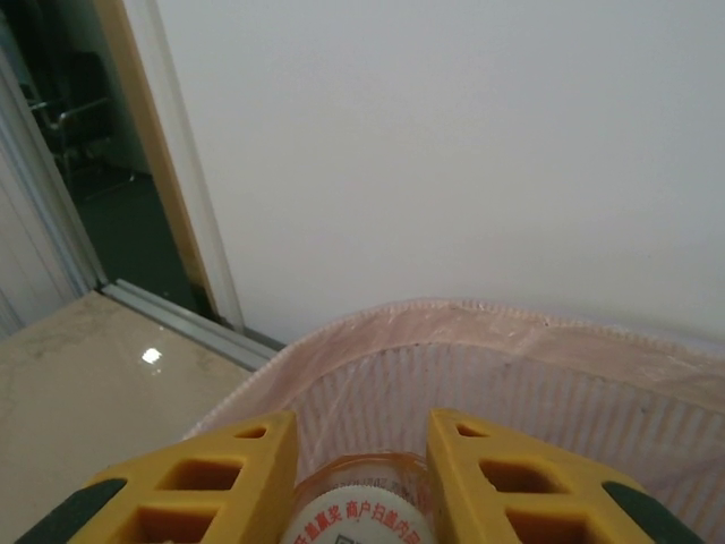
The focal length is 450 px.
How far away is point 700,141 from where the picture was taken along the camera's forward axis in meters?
0.284

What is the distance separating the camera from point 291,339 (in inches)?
27.46

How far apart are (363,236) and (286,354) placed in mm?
337

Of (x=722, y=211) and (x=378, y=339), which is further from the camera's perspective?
(x=722, y=211)

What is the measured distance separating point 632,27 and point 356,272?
1.143ft

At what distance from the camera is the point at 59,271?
0.783 m

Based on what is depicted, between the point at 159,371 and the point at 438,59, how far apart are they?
51.7 centimetres

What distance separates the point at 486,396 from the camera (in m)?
0.199

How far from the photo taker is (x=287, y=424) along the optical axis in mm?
84

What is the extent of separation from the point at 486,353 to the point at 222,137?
1.560ft

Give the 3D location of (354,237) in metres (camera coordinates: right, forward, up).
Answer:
(-0.007, 0.508, 0.036)

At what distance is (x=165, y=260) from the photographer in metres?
2.463

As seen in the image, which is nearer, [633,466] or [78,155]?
[633,466]

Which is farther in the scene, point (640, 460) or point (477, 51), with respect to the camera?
point (477, 51)

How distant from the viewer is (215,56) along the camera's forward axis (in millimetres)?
496

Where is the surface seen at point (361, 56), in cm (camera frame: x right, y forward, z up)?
(0.2, 39.4, 18.9)

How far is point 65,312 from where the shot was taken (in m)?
0.737

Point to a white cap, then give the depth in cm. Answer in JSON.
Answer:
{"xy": [357, 516], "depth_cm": 7.4}
